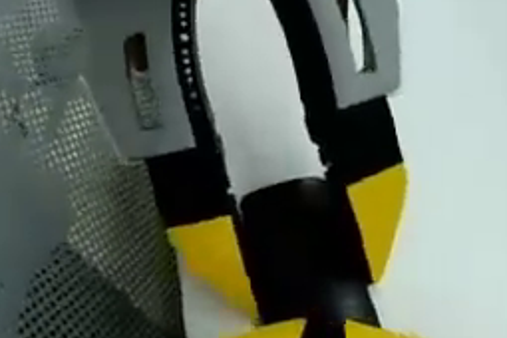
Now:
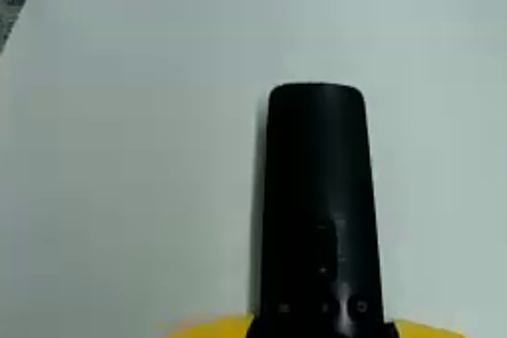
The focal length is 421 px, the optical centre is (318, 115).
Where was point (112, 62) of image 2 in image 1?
hidden
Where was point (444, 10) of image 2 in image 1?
out of view
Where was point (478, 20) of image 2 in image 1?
out of view
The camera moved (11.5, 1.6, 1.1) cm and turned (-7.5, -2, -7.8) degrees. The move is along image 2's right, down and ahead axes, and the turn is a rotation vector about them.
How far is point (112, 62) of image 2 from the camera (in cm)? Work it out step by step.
In image 1: hidden, so can't triangulate
Depth by eye ≈ 18.3 cm
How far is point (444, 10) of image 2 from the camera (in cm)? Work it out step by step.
In image 1: out of view, so can't triangulate
Depth by eye ≈ 21.1 cm
